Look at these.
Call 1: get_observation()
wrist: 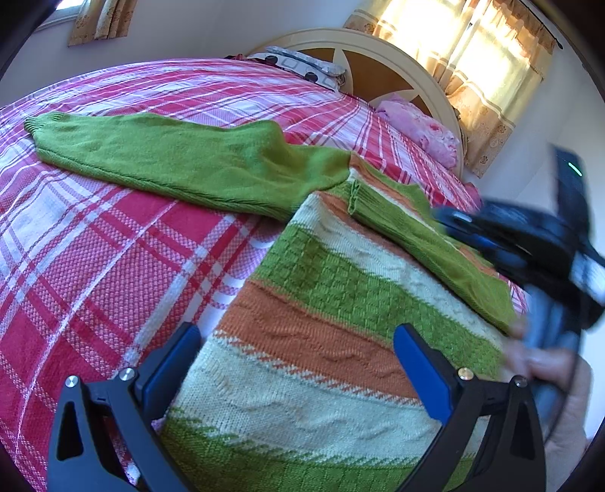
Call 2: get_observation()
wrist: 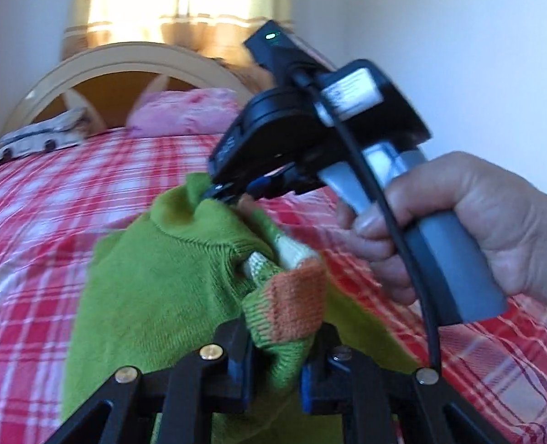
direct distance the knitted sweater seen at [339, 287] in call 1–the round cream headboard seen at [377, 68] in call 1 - 1.742 m
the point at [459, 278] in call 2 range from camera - 0.106 m
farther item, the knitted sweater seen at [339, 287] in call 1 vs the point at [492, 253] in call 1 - the point at [492, 253] in call 1
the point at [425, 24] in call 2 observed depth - 1.046 m
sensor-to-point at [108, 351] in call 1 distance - 0.070 m
